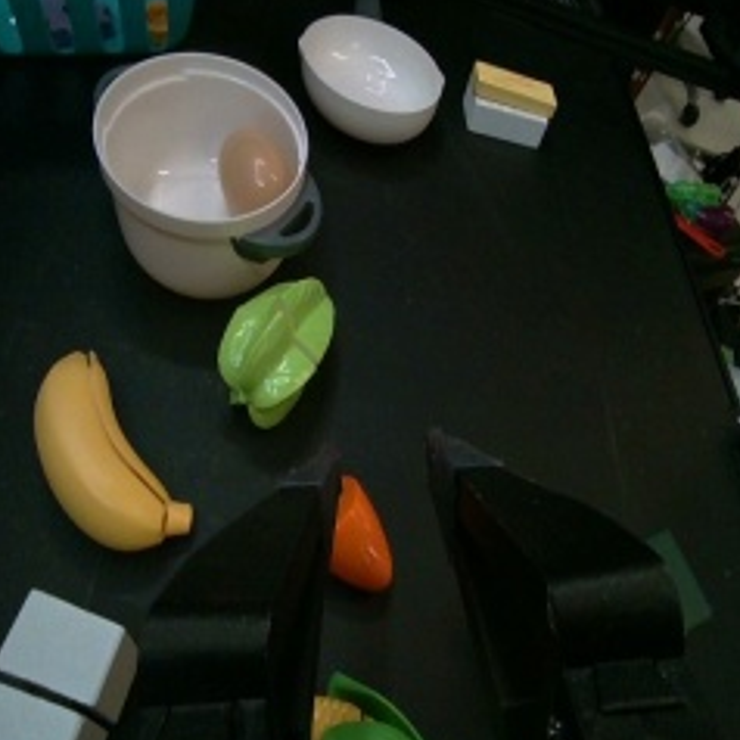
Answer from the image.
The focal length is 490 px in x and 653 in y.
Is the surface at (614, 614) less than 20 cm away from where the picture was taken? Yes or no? Yes.
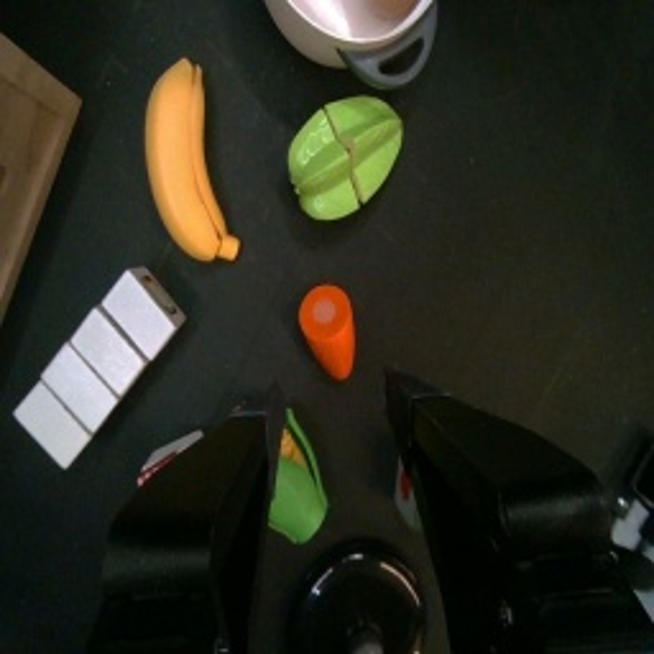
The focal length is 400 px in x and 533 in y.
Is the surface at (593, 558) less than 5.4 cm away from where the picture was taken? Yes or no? No.
